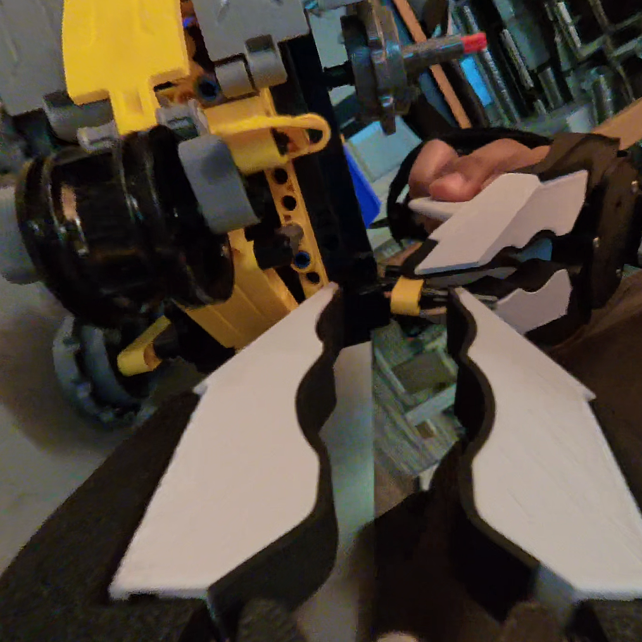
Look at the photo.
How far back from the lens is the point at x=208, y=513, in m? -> 0.07m
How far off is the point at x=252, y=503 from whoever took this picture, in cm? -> 8cm
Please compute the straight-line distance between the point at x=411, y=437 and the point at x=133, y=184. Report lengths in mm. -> 4159mm
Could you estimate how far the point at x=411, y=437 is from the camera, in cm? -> 406cm
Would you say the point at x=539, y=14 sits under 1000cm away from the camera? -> Yes
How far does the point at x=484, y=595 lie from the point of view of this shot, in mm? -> 71mm
